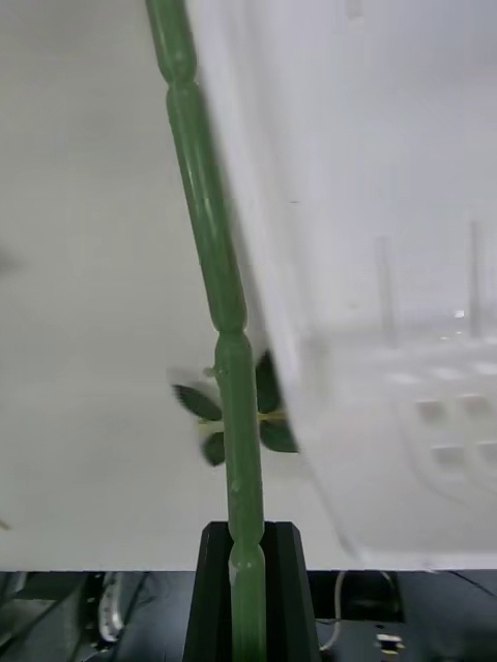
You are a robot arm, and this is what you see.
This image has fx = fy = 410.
- the spot at pixel (164, 364) depth value: 0.303 m
- the spot at pixel (321, 477) depth value: 0.329 m
- the spot at pixel (414, 437) depth value: 0.294 m
- the spot at pixel (424, 107) depth value: 0.198 m
